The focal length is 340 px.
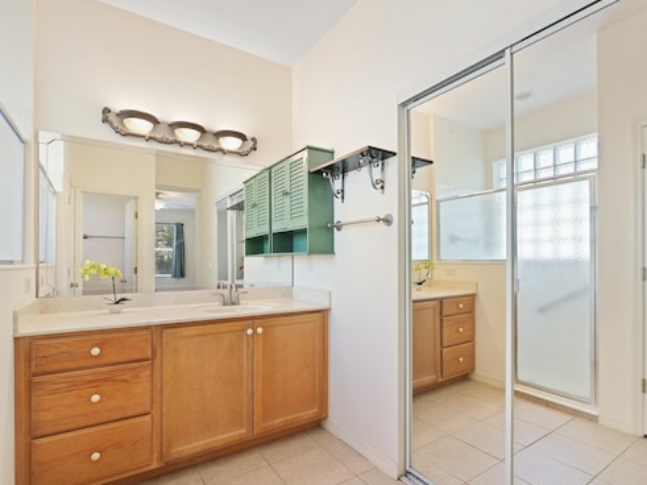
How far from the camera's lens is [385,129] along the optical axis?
2015 millimetres

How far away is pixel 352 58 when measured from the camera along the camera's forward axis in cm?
230

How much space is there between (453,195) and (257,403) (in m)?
1.68

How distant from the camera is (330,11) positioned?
235 centimetres

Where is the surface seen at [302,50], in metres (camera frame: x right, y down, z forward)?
(-0.17, -1.52, 2.78)

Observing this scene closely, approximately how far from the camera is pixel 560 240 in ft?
4.58

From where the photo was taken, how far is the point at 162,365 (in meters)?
1.80

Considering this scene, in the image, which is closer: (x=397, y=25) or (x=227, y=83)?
(x=397, y=25)

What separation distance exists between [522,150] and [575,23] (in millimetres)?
449

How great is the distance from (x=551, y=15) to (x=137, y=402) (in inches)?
97.2

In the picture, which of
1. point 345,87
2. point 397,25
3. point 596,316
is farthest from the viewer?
point 345,87

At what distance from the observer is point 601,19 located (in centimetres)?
122

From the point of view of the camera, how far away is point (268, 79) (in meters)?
2.93

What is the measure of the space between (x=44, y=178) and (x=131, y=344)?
1.15 meters

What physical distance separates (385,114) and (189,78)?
153cm

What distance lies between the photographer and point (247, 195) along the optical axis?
2.83m

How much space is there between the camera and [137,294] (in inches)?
90.1

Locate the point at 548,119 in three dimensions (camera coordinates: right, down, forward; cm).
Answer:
(92, -50, 142)

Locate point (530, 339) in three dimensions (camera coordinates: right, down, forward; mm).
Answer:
(886, 418, 1444)

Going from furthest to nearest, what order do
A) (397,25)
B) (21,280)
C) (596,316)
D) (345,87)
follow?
(345,87)
(397,25)
(21,280)
(596,316)

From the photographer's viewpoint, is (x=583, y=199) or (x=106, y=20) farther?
(x=106, y=20)

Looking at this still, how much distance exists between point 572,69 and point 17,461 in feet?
9.30
